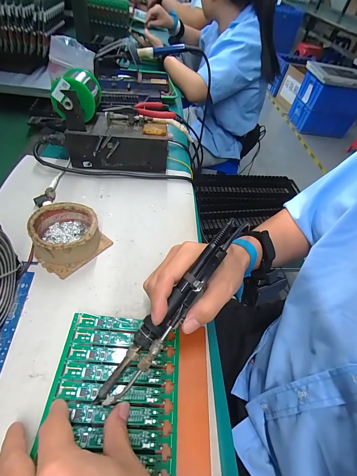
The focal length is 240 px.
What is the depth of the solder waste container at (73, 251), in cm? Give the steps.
Edge pixels: (34, 256), (95, 213)
Physical span across the view ≈ 10.4 cm
Apparent span = √((95 − 34)² + (256 − 213)²) = 75 px
Distance from the camera = focal length × physical span ÷ apparent span = 240 × 10.4 ÷ 75 = 33.3 cm
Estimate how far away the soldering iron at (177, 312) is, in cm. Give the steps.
Edge pixels: (234, 222), (101, 404)
Physical span across the view ≈ 22.2 cm
Apparent span = √((234 − 101)² + (404 − 222)²) = 225 px
Distance from the camera = focal length × physical span ÷ apparent span = 240 × 22.2 ÷ 225 = 23.7 cm
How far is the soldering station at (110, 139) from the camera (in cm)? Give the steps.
Edge pixels: (64, 138), (168, 145)
Physical span across the view ≈ 19.8 cm
Apparent span = √((168 − 64)² + (145 − 138)²) = 104 px
Distance from the camera = focal length × physical span ÷ apparent span = 240 × 19.8 ÷ 104 = 45.7 cm
